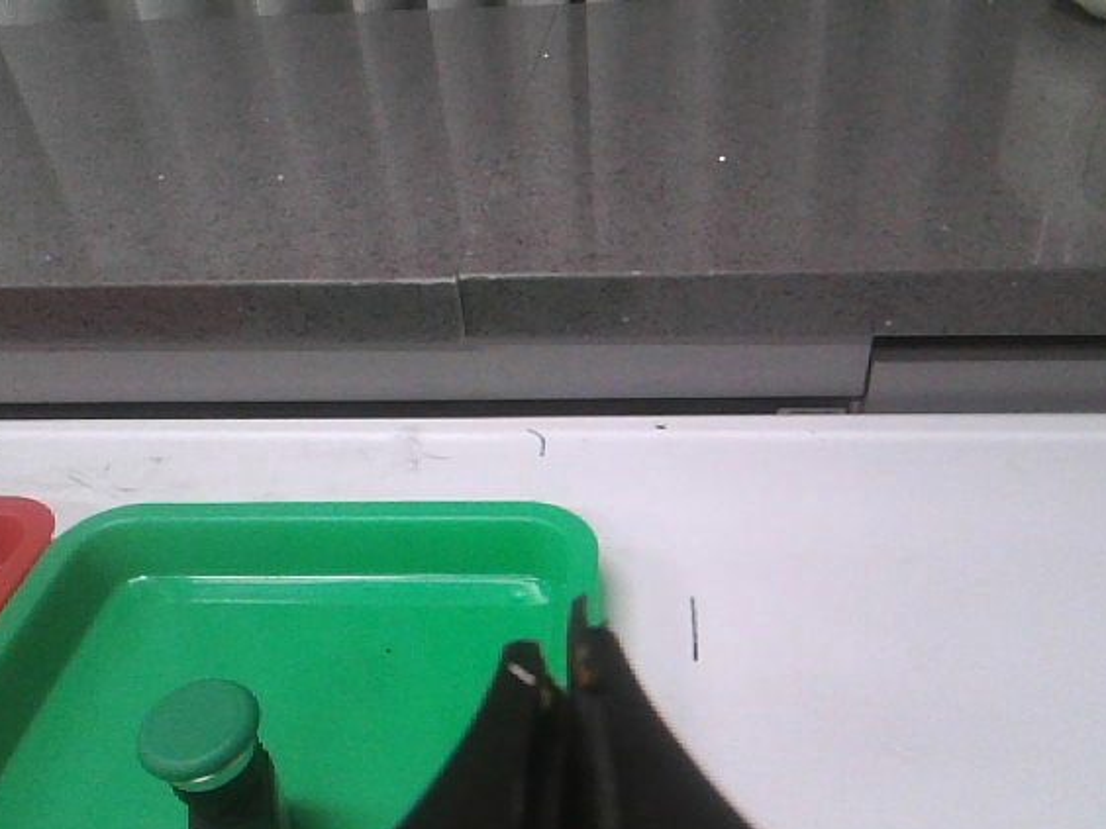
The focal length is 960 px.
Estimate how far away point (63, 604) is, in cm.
43.6
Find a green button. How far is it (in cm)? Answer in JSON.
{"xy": [201, 730], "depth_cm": 30.4}
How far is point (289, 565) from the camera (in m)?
0.47
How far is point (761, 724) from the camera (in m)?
0.39
